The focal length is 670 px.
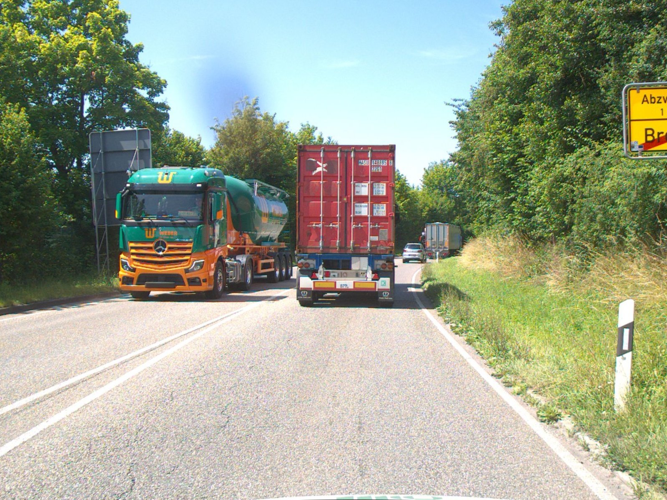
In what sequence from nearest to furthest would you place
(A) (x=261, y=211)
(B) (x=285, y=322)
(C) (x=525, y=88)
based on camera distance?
1. (B) (x=285, y=322)
2. (C) (x=525, y=88)
3. (A) (x=261, y=211)

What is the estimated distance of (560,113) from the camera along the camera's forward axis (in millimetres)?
16851

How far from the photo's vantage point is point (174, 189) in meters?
19.0

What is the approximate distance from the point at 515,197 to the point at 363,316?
1243 cm

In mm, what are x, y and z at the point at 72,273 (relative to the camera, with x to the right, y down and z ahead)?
(-9905, 847, 25887)

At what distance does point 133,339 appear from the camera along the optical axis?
35.4 feet

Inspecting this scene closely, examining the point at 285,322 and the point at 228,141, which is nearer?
the point at 285,322

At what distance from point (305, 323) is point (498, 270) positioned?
568 inches

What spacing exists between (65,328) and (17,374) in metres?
4.47

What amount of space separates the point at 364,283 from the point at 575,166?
5.40 metres

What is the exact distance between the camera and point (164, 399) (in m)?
6.62

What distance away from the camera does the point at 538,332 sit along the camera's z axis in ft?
36.1

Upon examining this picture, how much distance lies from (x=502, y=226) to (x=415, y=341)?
19.4m

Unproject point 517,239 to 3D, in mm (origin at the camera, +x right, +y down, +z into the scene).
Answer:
(6526, -348, 23707)

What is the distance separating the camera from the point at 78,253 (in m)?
27.1

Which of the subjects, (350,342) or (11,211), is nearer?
(350,342)

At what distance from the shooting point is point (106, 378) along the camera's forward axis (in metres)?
7.67

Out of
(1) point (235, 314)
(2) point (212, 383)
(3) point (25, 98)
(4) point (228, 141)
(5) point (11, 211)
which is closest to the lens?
(2) point (212, 383)

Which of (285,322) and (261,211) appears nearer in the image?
(285,322)

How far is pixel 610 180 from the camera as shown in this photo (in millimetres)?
12458

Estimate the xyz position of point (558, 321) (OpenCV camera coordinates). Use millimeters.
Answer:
(3989, 1214, 11819)

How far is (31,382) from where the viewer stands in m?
7.52

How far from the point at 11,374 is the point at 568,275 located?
1206 centimetres
